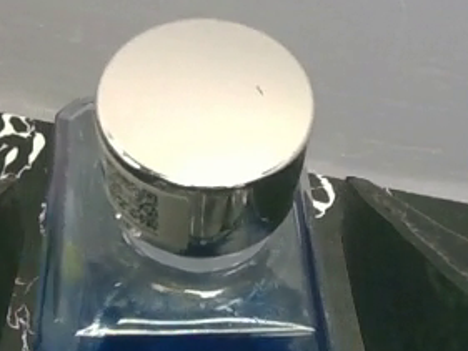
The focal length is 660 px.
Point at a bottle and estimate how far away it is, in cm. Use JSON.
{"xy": [184, 345], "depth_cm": 10.9}
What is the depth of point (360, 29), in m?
0.368
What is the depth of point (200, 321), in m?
0.109
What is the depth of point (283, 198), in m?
0.100
